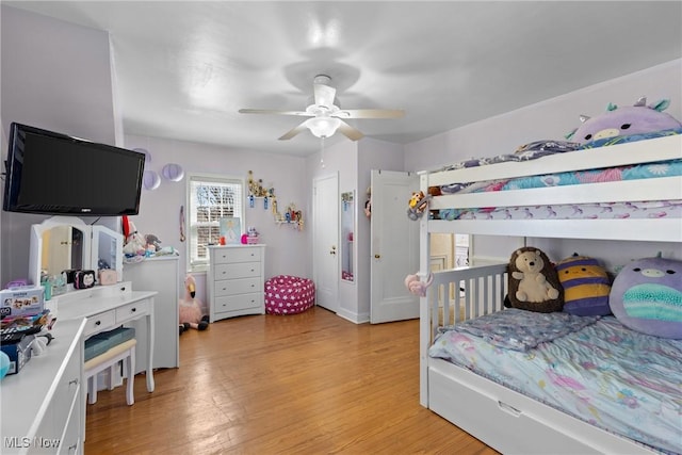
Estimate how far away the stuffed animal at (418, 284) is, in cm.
222.9
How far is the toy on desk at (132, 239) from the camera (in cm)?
277.0
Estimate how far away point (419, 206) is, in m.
2.21
